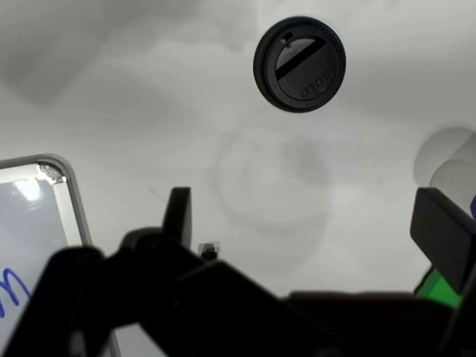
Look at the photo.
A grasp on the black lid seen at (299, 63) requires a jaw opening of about 7.7 centimetres.
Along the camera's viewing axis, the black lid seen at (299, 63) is 33.5 centimetres out.
